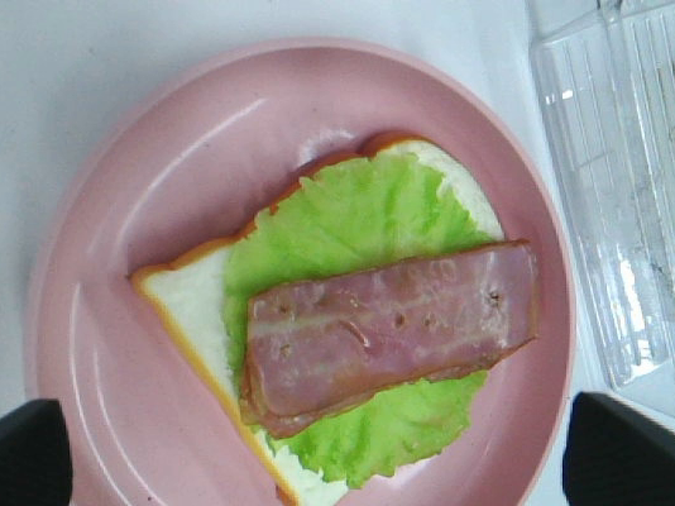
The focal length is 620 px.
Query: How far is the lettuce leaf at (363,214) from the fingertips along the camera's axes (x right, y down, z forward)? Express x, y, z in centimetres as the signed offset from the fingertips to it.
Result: (1.6, -5.3, 10.0)
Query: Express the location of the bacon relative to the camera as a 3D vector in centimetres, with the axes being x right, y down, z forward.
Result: (0.6, 2.3, 21.6)
